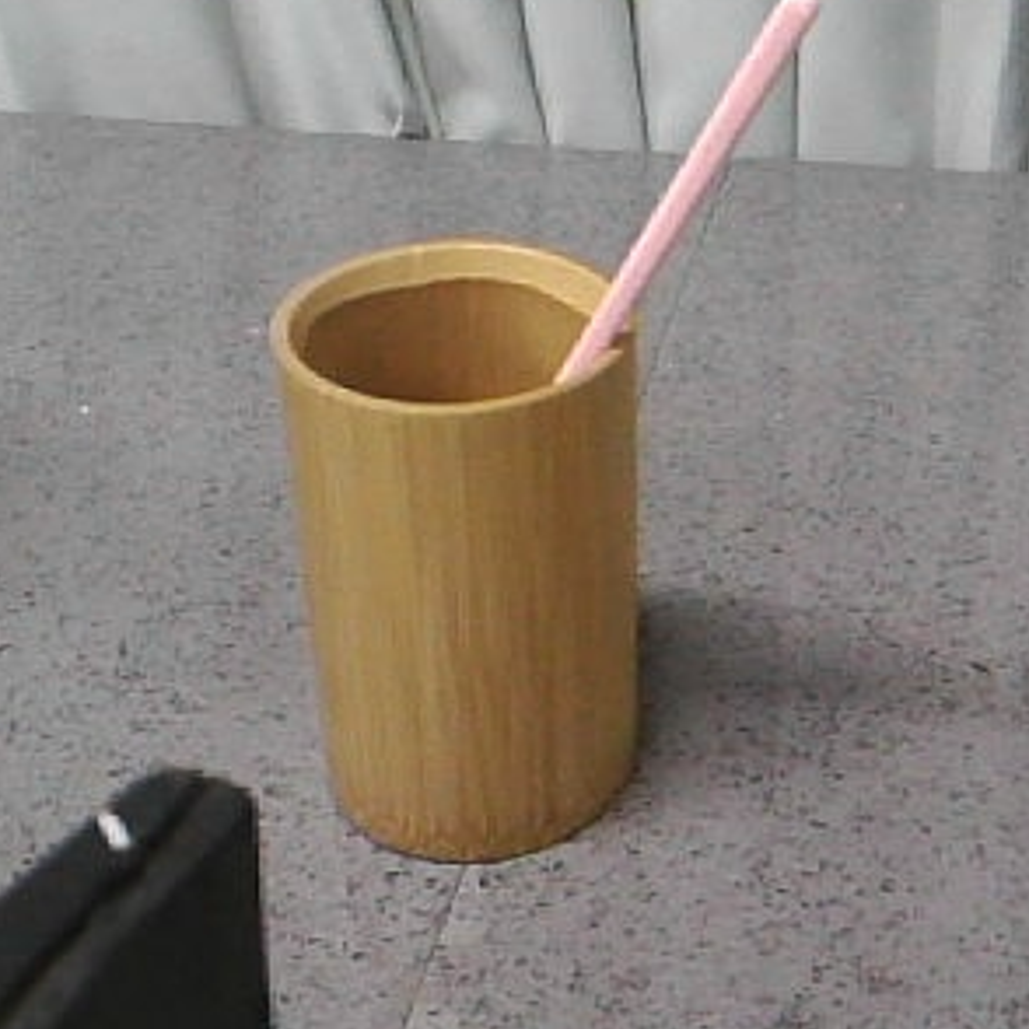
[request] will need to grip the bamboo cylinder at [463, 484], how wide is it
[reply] 76 mm
